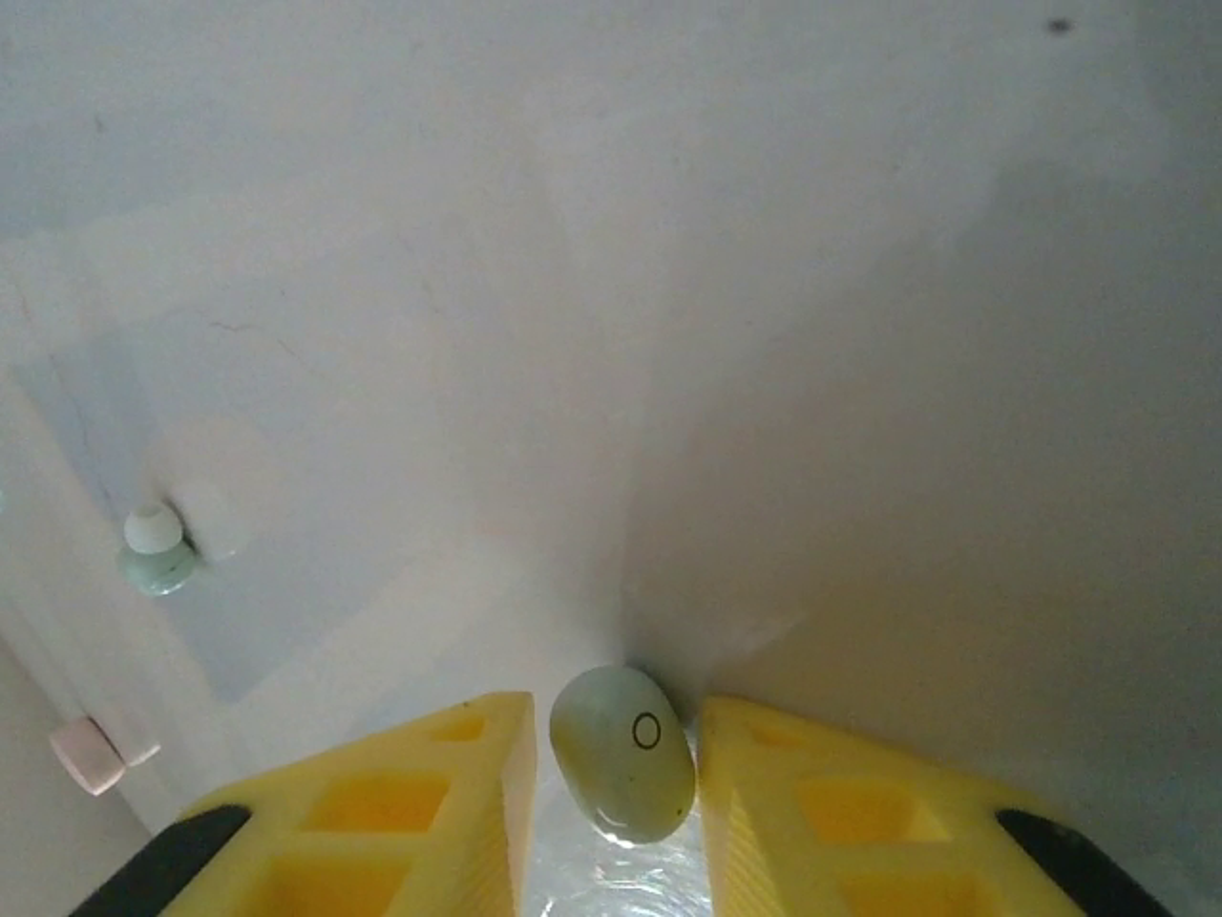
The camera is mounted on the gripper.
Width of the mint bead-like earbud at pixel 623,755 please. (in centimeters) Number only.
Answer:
1.5
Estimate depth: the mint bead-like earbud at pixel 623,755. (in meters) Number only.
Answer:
0.086
